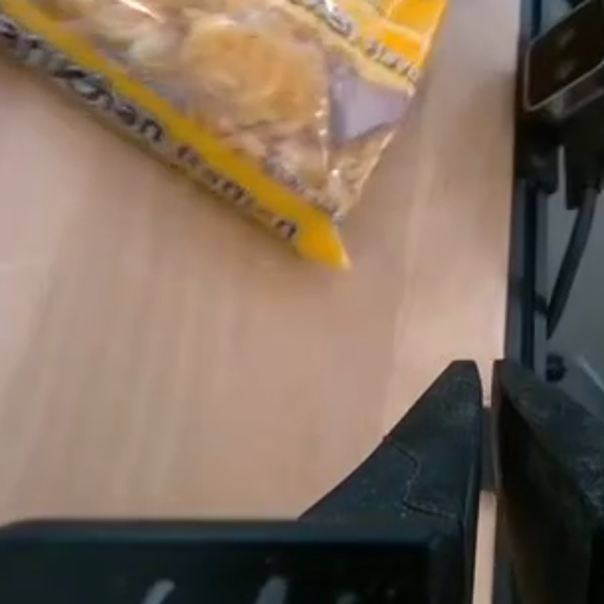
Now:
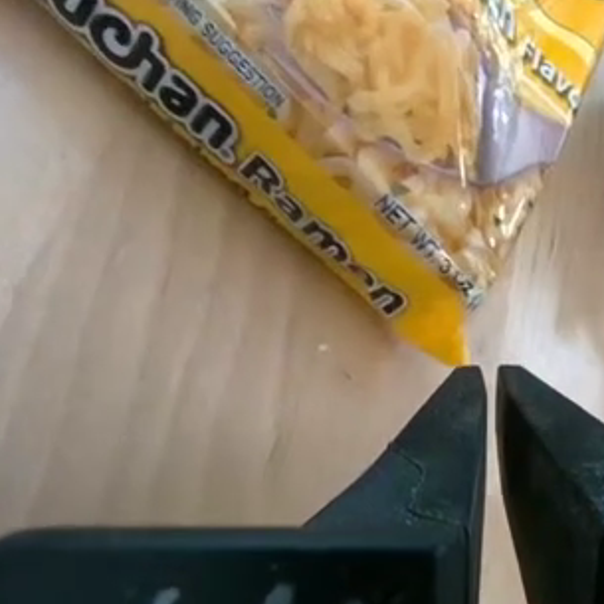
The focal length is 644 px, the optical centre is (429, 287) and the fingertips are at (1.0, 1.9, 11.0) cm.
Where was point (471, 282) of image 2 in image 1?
[335, 207]
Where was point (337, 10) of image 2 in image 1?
[216, 45]
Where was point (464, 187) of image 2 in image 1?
[321, 145]
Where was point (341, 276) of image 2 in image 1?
[255, 217]
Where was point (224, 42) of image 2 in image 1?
[145, 76]
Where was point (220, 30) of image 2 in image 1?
[142, 70]
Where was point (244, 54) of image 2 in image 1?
[159, 82]
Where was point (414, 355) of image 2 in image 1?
[313, 263]
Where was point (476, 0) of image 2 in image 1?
[317, 20]
